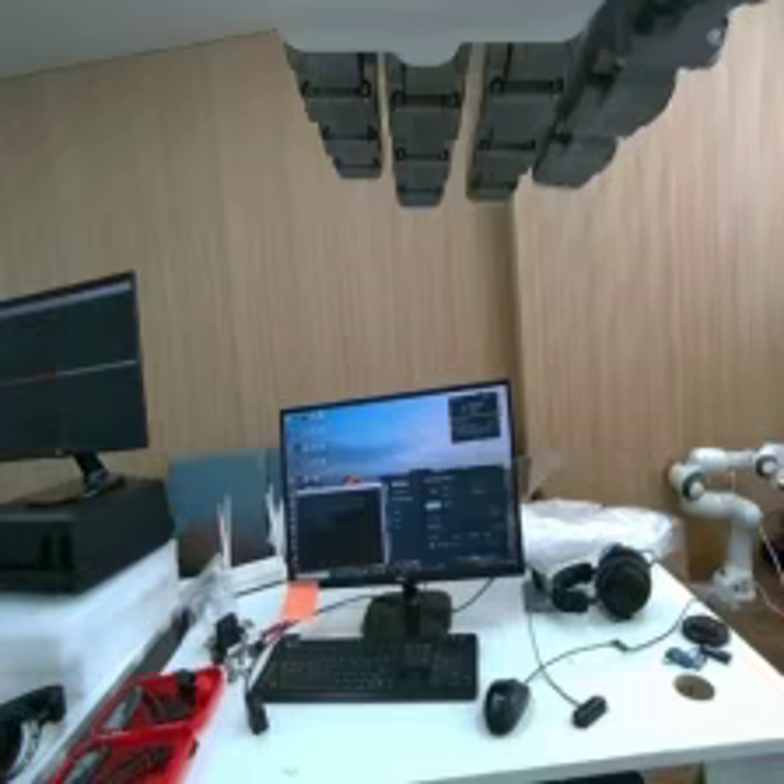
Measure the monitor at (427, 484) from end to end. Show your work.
Actual size ≈ 54.2 cm
Edges: (284, 494), (517, 478)
Size in pixels = sqrt((517 - 284)^2 + (494 - 478)^2) = 234 px
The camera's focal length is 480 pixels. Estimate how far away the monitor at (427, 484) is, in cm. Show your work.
Distance from the camera = focal length * actual size / size in pixels = 480 * 54.2 / 234 = 111.2 cm
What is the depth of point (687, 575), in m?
2.667
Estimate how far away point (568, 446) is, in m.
2.579
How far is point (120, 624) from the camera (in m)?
1.123
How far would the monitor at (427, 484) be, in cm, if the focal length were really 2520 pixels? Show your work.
Distance from the camera = focal length * actual size / size in pixels = 2520 * 54.2 / 234 = 583.7 cm
